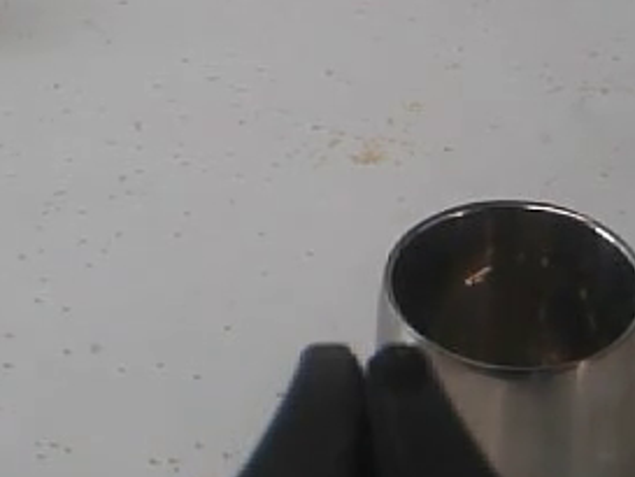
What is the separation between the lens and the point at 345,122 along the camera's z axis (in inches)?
19.41

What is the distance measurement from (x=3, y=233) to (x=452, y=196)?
17.2 cm

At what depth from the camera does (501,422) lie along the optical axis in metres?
0.281

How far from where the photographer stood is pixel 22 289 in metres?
0.414

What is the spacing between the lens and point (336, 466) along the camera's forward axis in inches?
3.65

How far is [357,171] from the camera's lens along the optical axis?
0.462 metres

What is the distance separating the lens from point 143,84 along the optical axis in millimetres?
530

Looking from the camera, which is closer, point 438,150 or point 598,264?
point 598,264

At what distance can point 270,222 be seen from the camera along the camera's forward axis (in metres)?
0.437

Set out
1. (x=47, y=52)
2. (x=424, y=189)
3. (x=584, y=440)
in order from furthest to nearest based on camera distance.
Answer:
(x=47, y=52)
(x=424, y=189)
(x=584, y=440)

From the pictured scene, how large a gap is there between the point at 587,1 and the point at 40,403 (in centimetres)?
35.6

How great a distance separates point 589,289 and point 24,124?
28.7 centimetres

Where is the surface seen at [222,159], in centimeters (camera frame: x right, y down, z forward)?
(-4.0, -3.3, 47.4)

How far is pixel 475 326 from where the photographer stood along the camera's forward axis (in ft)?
1.092

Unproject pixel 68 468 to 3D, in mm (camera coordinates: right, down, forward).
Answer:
(-73, 67, 347)

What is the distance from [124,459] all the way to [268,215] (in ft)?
0.407

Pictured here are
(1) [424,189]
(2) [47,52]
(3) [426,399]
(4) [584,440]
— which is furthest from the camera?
(2) [47,52]

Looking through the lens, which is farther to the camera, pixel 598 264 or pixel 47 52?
pixel 47 52

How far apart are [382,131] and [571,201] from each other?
0.297 feet

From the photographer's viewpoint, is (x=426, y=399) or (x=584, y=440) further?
(x=584, y=440)

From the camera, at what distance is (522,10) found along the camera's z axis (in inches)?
22.76

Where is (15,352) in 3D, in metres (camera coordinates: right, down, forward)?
(-0.100, 0.037, 0.388)

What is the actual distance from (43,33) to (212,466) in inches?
12.36
